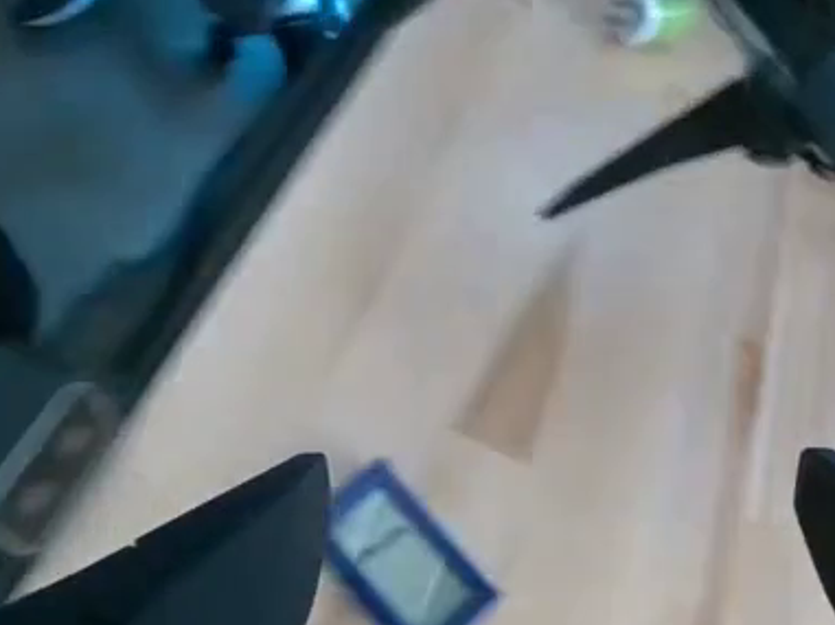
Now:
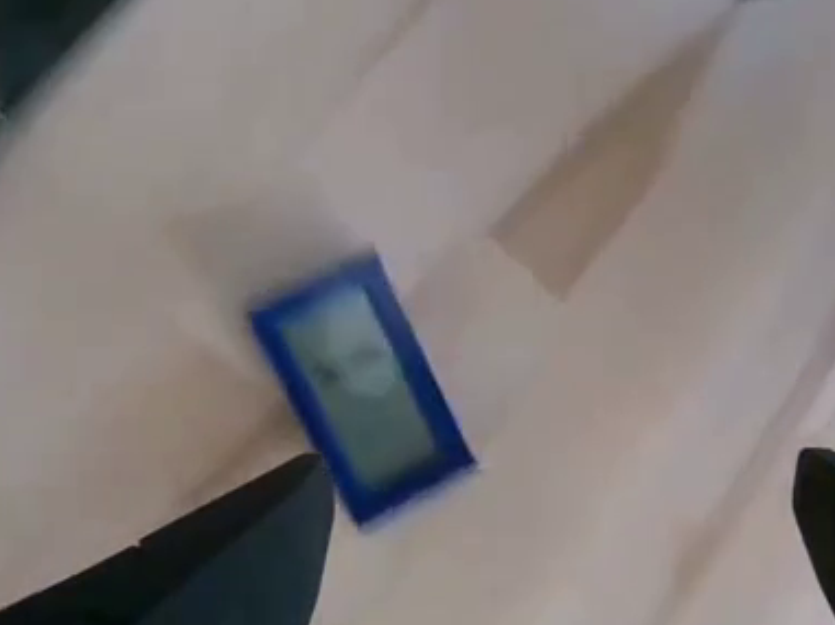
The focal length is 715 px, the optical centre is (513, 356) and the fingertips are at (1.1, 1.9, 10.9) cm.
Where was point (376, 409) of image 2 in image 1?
[412, 571]
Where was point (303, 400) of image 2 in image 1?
[355, 579]
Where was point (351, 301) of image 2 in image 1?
[373, 497]
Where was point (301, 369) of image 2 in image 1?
[348, 555]
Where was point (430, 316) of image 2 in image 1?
[436, 495]
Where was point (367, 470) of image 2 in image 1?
[417, 623]
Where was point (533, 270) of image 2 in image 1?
[496, 447]
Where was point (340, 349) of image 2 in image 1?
[374, 532]
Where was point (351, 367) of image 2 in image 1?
[385, 542]
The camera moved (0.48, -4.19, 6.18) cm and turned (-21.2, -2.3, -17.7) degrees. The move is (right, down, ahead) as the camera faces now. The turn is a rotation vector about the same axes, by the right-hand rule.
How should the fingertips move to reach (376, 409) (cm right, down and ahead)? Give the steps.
In image 1: (412, 571)
Lens distortion: small
With the camera's turn undone = (412, 571) rotated by (21.2, 2.3, 17.7) degrees = (426, 269)
Shift in y = 269 - 409 = -140 px
Pixels from centre = 269 - 356 = -87 px
Depth = (focal length × move down - pixels from centre × move ahead) / shift = (715 × (-4.19) - (-87) × 6.18) / (-140) = (-2995.85 - (-537.66)) / (-140) = -2458.19 / (-140) = 17.6 cm
Right of the camera = (x - centre x) × depth / focal length = (376 - 513) × 17.6 / 715 = -3.4 cm
Down from the camera = (y - centre y) × depth / focal length = (409 - 356) × 17.6 / 715 = 1.3 cm
From the fingertips = (right, down, depth) - fingertips = (-3.4, 1.3, 17.6) - (1.1, 1.9, 10.9) = (-4.5, -0.6, 6.7) cm
Between the fingers? no
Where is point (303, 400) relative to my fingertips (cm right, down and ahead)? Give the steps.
In image 1: (355, 579)
Lens distortion: small
With the camera's turn undone = (355, 579) rotated by (21.2, 2.3, 17.7) degrees = (371, 259)
Shift in y = 259 - 400 = -141 px
Pixels from centre = 259 - 356 = -97 px
Depth = (focal length × move down - pixels from centre × move ahead) / shift = (715 × (-4.19) - (-97) × 6.18) / (-141) = (-2995.85 - (-599.46)) / (-141) = -2396.39 / (-141) = 17.0 cm
Right of the camera = (x - centre x) × depth / focal length = (303 - 513) × 17.0 / 715 = -5.0 cm
Down from the camera = (y - centre y) × depth / focal length = (400 - 356) × 17.0 / 715 = 1.0 cm
From the fingertips = (right, down, depth) - fingertips = (-5.0, 1.0, 17.0) - (1.1, 1.9, 10.9) = (-6.1, -0.9, 6.1) cm
Between the fingers? no
